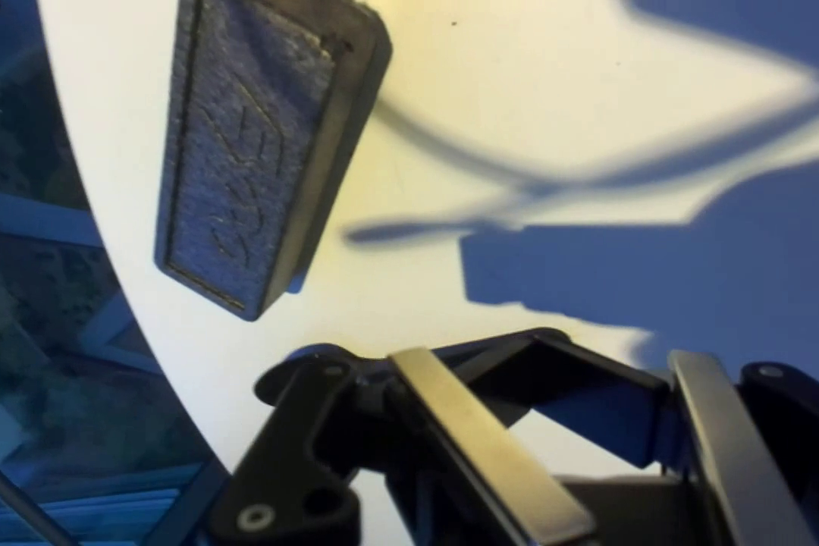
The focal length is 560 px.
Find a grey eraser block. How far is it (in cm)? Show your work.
Location: (242, 151)
Edges: (165, 147), (347, 165)
Size in the image = √((347 − 165)² + (165 − 147)²) = 183 px
True size ≈ 5.9 cm
Distance = focal length × true size ÷ size in the image = 560 × 5.9 ÷ 183 = 18.1 cm
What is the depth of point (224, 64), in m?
0.159
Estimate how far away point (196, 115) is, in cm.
17.3
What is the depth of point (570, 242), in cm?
18.5
